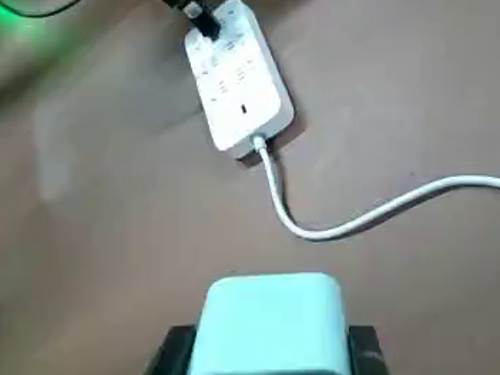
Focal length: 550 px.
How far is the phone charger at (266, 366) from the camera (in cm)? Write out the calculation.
True size ≈ 3.8 cm
Opposite edges: (186, 370), (350, 363)
Size in the image = sqrt((350 - 186)^2 + (370 - 363)^2) = 164 px
Distance from the camera = focal length * true size / size in the image = 550 * 3.8 / 164 = 12.7 cm
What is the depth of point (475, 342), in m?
0.414
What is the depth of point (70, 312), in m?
0.652
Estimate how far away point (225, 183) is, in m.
0.591
